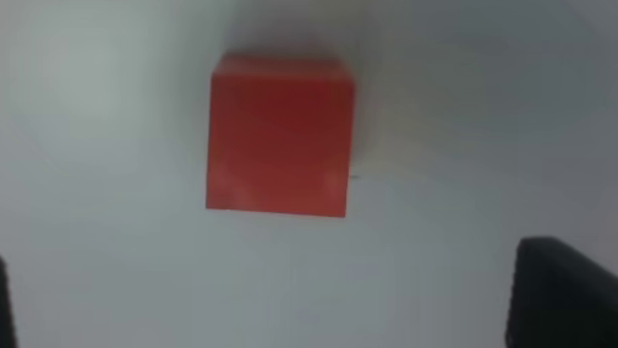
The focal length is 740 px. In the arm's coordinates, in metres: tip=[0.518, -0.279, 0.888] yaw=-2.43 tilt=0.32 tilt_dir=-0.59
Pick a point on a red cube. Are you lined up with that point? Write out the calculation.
Red cube: at (279, 152)
Spot straight below the gripper: (254, 182)
Gap right in the image ≈ 0.007 m
Gap up in the image ≈ 0.008 m
Image right, in the arm's axes = (cos(yaw), sin(yaw)) = (cos(-2.43), sin(-2.43)) = (-0.757, -0.653)
Image up, in the arm's axes = (-sin(yaw), cos(yaw)) = (0.653, -0.757)
Move = gap right × image right + gap up × image up = 0.007 × (-0.757, -0.653) + 0.008 × (0.653, -0.757) = (0.000, -0.011) m
Target = tip + move = (0.518, -0.279) + (0.000, -0.011) = (0.518, -0.290) m
Distance to move = √(0.000² + (-0.011)²) = 0.011 m
Lined up (within 0.02 m)? 0.011 < 0.02, so yes
